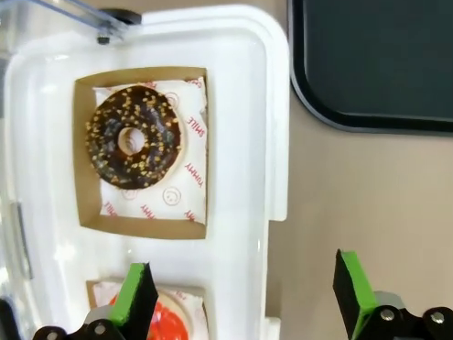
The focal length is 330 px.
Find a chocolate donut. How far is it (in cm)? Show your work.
Position in the image: (134, 137)
Edges: (111, 94), (155, 183)
Span in pixels = √((155 − 111)² + (183 − 94)²) = 99 px
Real span ≈ 8.8 cm
Depth = focal length × real span / span in pixels = 330 × 8.8 / 99 = 29.3 cm
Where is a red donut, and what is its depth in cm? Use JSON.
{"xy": [165, 335], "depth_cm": 29.6}
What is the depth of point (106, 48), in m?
0.297
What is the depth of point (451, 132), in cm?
24.9
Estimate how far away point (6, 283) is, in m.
0.329
